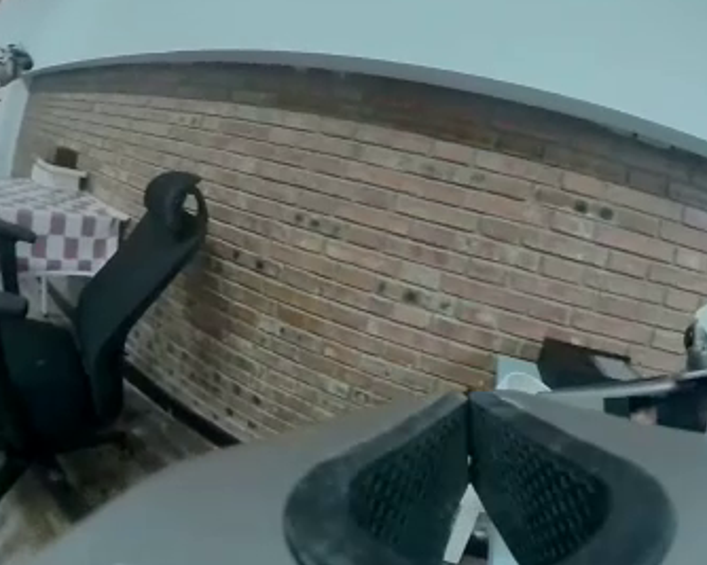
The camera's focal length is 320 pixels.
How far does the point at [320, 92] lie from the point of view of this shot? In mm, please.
932 mm
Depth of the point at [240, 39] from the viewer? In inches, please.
35.2 in
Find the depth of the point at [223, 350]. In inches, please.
47.4 in
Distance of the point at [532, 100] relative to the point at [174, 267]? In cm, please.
97.8 cm
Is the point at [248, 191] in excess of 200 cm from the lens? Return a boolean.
false
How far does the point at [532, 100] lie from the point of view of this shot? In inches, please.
24.1 in
